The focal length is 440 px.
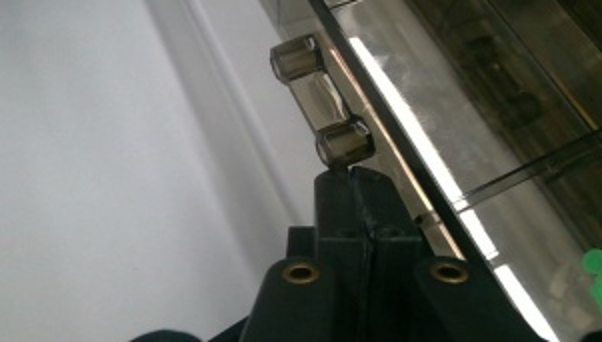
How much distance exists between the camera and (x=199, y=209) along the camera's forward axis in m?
0.137

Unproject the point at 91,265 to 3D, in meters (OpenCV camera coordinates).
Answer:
(-0.060, 0.027, 0.126)

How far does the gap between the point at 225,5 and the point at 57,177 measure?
0.090 m

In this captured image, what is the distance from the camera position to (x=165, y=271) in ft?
0.419

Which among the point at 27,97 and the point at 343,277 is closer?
the point at 343,277

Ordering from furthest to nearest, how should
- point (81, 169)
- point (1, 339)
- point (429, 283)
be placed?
1. point (81, 169)
2. point (1, 339)
3. point (429, 283)

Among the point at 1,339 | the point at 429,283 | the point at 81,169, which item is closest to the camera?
the point at 429,283

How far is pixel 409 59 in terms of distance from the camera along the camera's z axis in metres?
0.171

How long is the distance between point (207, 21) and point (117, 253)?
9.3cm

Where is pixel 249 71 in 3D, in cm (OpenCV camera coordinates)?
(-1.9, -3.7, 16.1)

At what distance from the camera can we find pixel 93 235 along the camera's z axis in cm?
13.0

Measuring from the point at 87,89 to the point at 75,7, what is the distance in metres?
0.038

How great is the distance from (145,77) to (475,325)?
13.7 cm

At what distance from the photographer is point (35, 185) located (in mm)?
134

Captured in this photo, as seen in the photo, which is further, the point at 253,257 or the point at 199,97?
the point at 199,97

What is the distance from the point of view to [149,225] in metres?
0.133

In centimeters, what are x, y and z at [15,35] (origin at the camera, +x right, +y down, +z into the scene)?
(-10.2, -4.8, 15.6)

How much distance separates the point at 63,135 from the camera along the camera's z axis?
142 millimetres

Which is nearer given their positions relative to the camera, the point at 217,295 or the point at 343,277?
the point at 343,277

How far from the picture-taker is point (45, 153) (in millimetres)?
139

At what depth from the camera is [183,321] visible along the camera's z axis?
0.402 ft

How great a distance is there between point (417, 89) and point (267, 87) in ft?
0.188
